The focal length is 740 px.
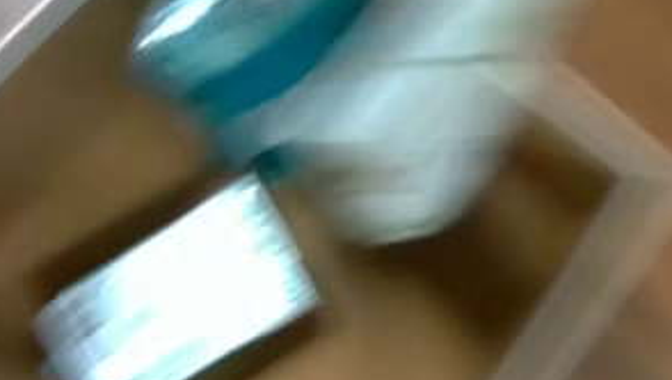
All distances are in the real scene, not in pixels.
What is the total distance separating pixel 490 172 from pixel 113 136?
16.0cm

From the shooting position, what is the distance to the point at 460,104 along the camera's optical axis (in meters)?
0.186

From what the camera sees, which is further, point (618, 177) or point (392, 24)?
point (618, 177)

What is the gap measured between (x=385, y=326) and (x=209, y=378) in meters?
0.072

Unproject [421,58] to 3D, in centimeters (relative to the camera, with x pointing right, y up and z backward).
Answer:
(2.3, 3.4, -19.1)

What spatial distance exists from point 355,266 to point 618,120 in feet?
0.445

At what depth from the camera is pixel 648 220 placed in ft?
1.033

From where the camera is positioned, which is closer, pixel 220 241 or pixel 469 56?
pixel 469 56

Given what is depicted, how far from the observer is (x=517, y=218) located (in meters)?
0.316

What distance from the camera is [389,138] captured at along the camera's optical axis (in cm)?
19.2

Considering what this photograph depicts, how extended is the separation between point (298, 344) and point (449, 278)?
0.067 meters

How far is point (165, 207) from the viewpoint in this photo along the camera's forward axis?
0.321 metres

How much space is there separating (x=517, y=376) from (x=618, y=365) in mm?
44

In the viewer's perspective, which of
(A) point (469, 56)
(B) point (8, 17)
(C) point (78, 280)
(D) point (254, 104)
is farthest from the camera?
(B) point (8, 17)

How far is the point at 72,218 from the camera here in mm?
321

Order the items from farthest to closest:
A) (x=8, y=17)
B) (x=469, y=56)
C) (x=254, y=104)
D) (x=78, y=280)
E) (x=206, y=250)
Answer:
(x=8, y=17), (x=78, y=280), (x=206, y=250), (x=254, y=104), (x=469, y=56)

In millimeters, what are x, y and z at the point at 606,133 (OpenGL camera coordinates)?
(123, 25, -322)

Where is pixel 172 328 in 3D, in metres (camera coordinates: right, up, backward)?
(-0.058, -0.051, -0.289)

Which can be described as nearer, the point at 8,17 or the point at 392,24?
the point at 392,24

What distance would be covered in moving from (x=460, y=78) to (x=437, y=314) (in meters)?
0.149

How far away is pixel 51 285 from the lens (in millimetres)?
317

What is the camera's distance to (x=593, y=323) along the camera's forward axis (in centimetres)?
30.9

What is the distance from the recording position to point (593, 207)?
0.317 metres
